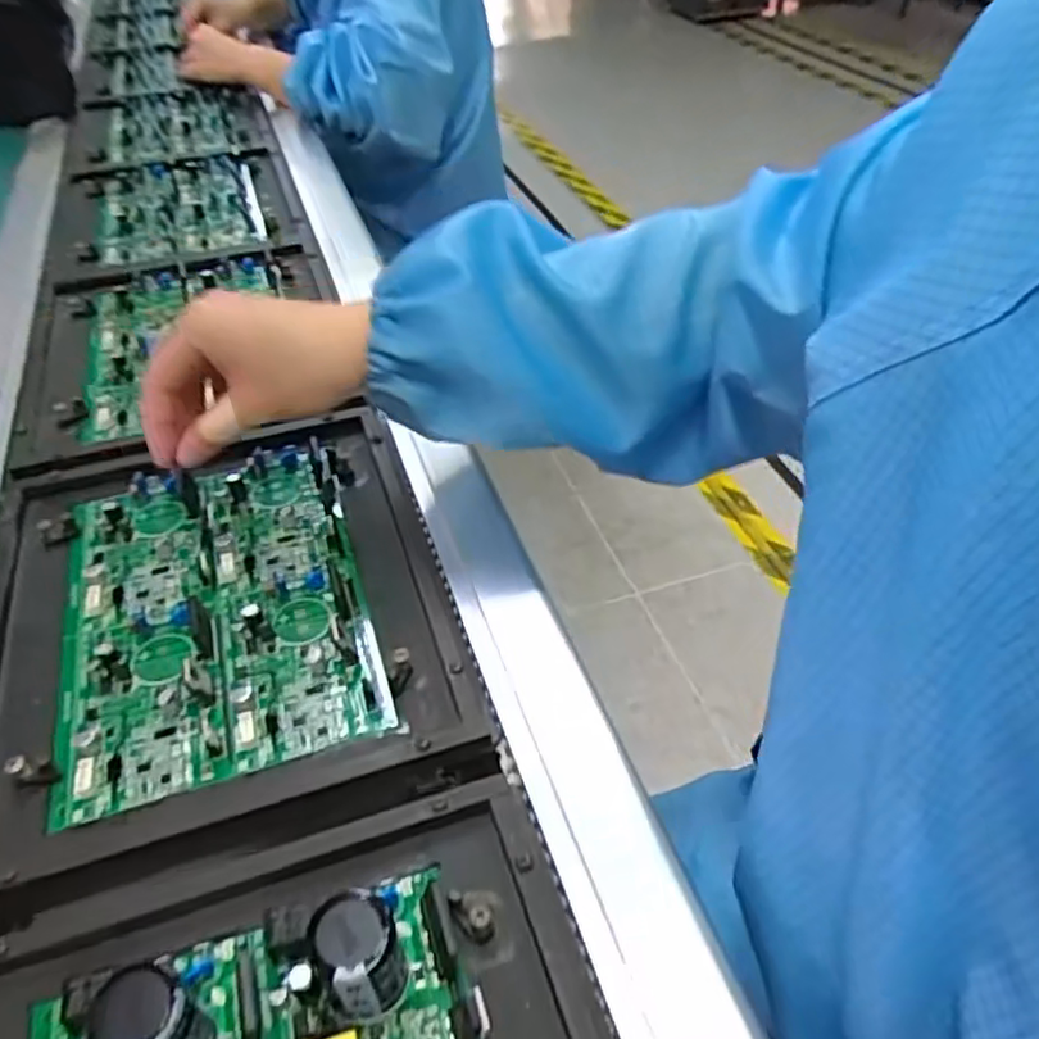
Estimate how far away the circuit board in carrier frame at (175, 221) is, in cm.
79.6
